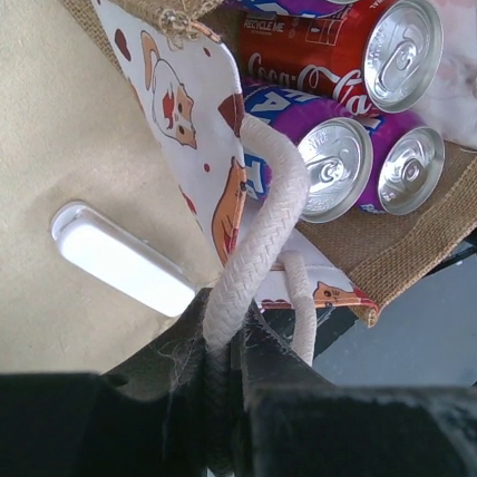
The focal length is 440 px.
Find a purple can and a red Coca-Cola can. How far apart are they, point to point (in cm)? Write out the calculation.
Purple can: at (331, 142), depth ≈ 20.7 cm
Red Coca-Cola can: at (371, 55), depth ≈ 20.1 cm
Gap across the image ≈ 4.3 cm
Depth gap = 20.7 - 20.1 = 0.6 cm
Distance = √(gap across the image² + depth gap²) = √(4.3² + 0.6²) = 4.3 cm
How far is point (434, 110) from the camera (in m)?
0.269
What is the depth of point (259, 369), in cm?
7.9
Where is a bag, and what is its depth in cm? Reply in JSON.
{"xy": [146, 7], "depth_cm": 11.9}
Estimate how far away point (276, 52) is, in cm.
24.4
